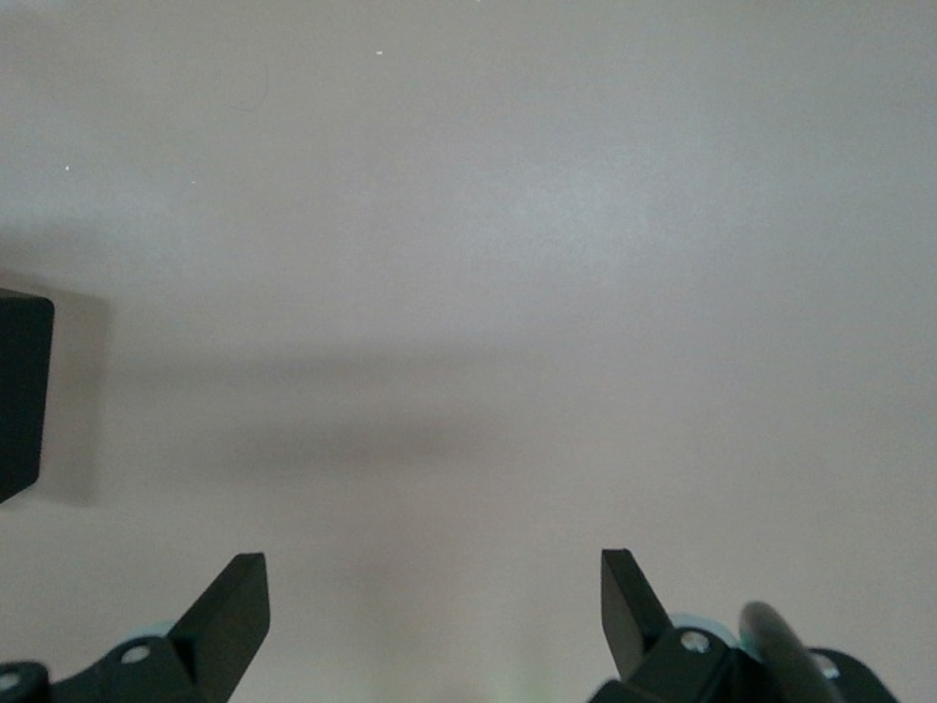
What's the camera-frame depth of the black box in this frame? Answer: 0.588 m.
